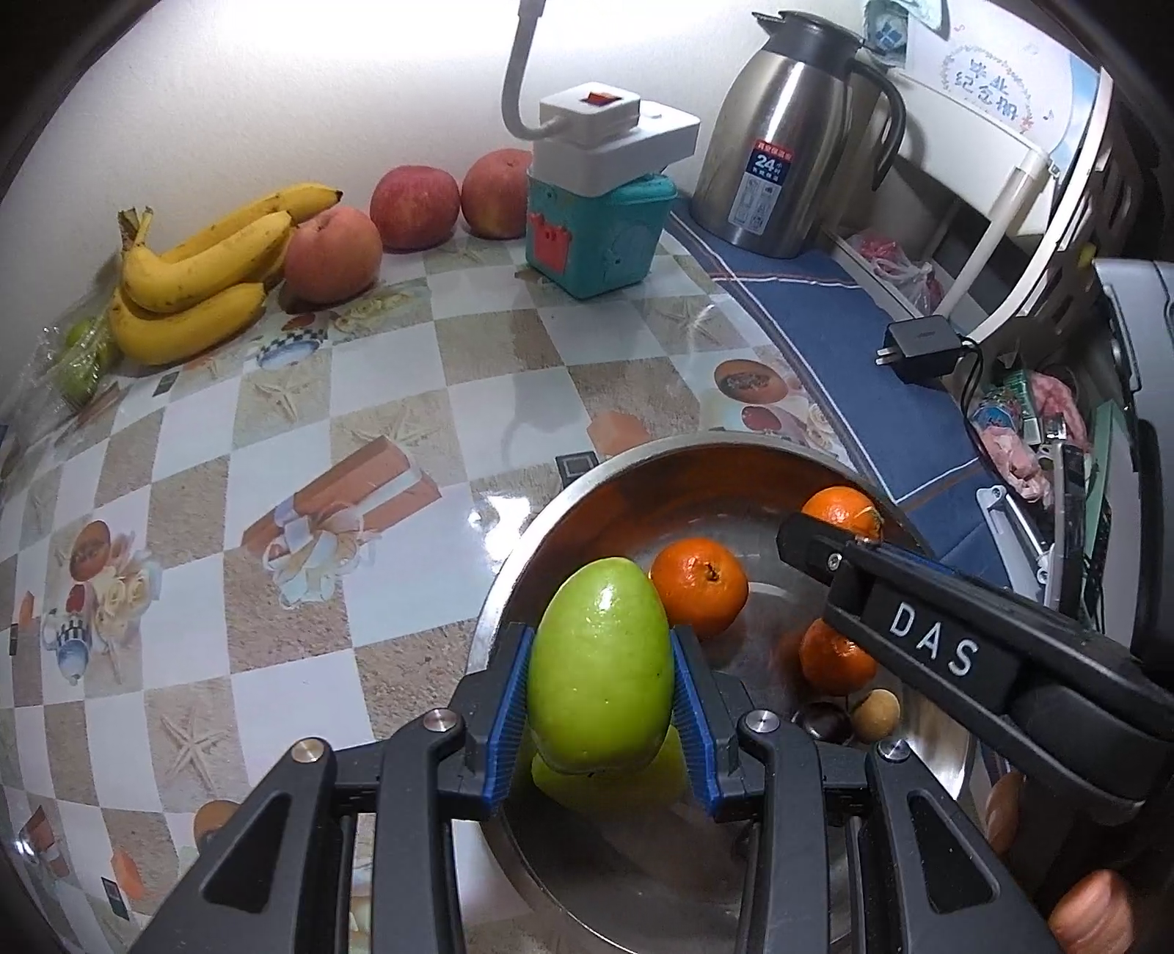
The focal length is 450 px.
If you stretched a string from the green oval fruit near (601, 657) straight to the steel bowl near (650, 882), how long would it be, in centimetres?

12.1 cm

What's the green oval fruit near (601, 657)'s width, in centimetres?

3.3 cm

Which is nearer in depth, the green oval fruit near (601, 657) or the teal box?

The green oval fruit

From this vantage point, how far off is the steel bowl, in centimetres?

13.2 cm

